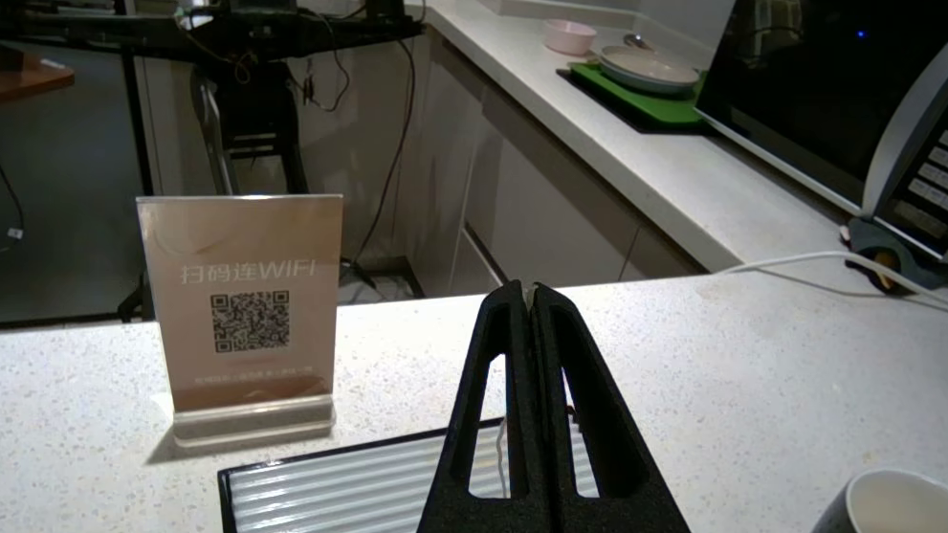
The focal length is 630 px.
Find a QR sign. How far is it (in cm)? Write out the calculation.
Location: (249, 313)
Opposite edges: (213, 324), (289, 319)
Span in the image = √((289 - 213)² + (324 - 319)²) = 76 px
Actual span ≈ 4.3 cm
Depth = focal length · actual span / span in the image = 630 · 4.3 / 76 = 35.6 cm
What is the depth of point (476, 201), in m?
1.448
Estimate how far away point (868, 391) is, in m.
0.552
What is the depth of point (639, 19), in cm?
164.9
